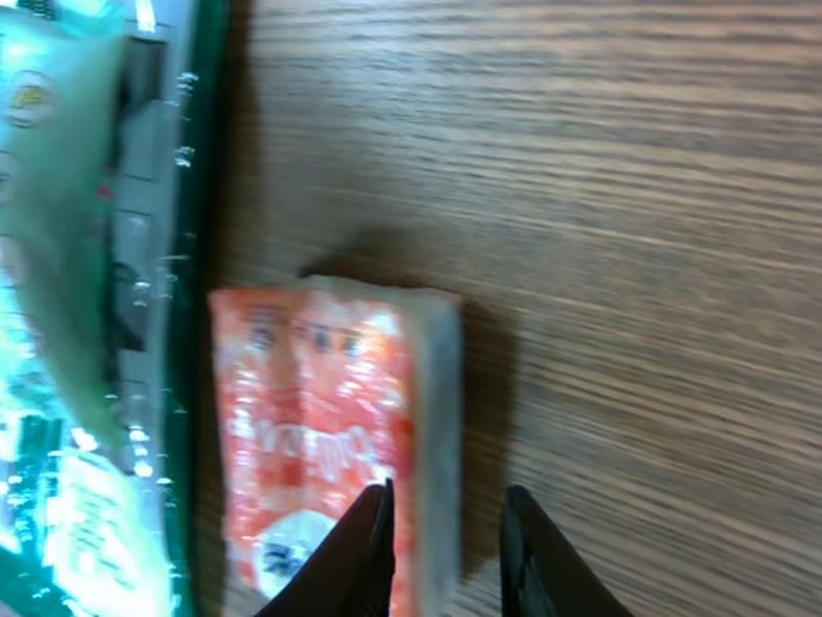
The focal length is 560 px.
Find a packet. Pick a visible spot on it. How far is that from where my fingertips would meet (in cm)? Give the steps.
Where the fingertips would meet: pixel (445, 511), depth: about 9.5 cm
Packet: pixel (336, 360), depth: about 11.0 cm
Ahead = object depth - fingertip depth = 11.0 - 9.5 = 1.5 cm
Right of the fingertips: about -2.2 cm
Down from the fingertips: about -2.4 cm
Total distance = sqrt(ahead^2 + right^2 + down^2) = sqrt(1.5^2 + (-2.2)^2 + (-2.4)^2) = 3.6 cm
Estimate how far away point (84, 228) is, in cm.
15.2
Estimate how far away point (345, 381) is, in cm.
11.0
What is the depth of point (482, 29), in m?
0.114
